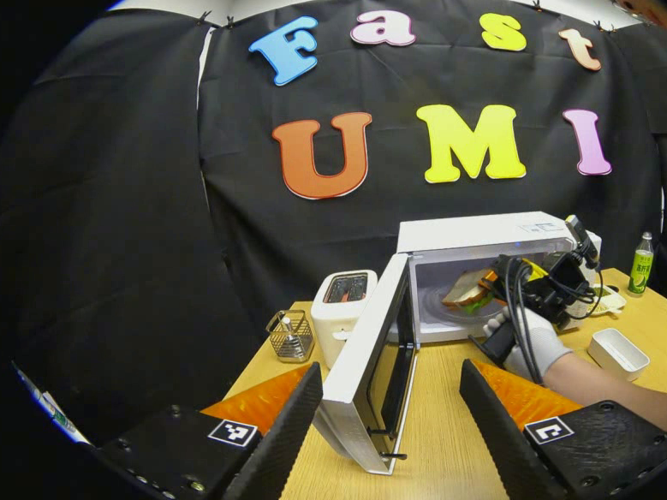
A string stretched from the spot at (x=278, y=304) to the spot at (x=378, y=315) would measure 720 millimetres.
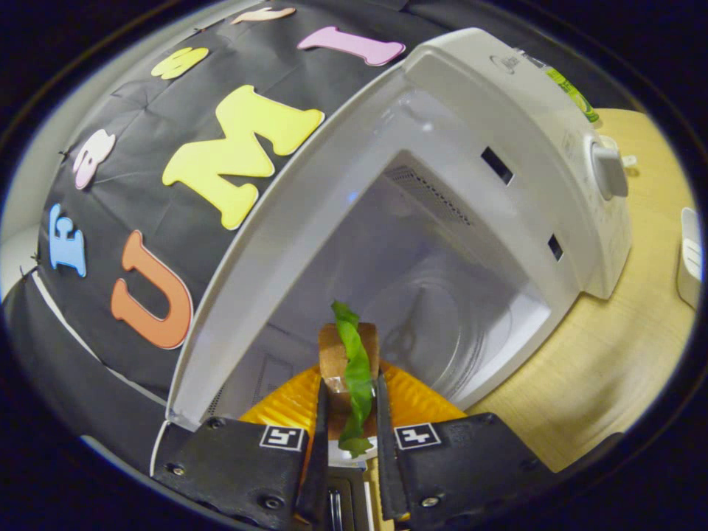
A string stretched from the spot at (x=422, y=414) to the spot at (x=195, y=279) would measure 542 millimetres.
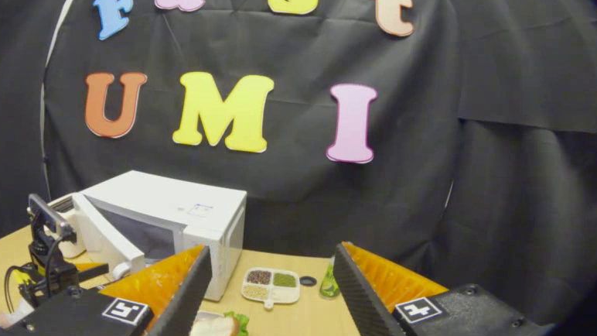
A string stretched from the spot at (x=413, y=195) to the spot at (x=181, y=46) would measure 1082 millimetres.
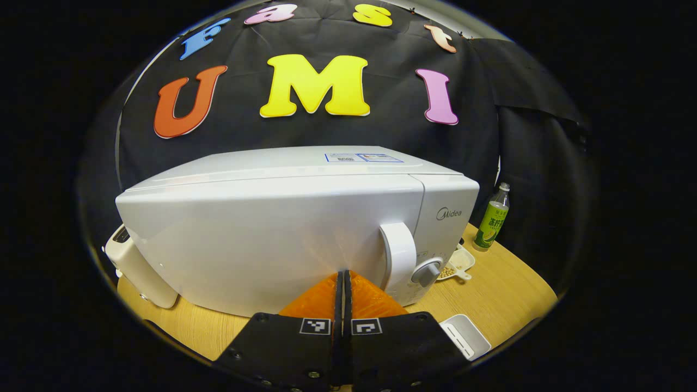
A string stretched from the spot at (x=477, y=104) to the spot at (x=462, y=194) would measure 809 millimetres.
